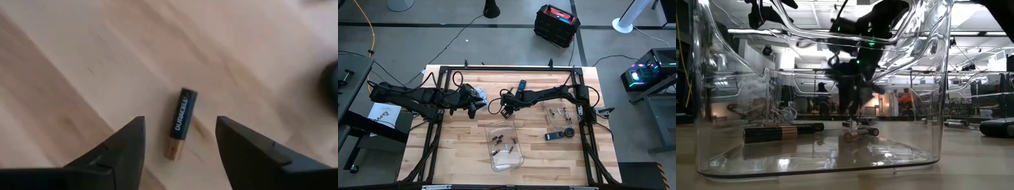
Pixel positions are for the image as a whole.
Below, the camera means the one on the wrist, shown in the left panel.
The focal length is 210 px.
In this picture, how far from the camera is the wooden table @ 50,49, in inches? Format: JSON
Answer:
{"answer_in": 5.6}
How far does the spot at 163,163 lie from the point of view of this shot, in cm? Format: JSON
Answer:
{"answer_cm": 13.7}
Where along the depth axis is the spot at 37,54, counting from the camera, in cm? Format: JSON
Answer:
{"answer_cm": 14.2}
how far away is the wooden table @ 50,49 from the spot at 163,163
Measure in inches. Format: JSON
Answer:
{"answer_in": 4.3}
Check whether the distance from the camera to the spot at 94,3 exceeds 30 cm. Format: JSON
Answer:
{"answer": false}
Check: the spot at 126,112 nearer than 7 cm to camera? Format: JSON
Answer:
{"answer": false}
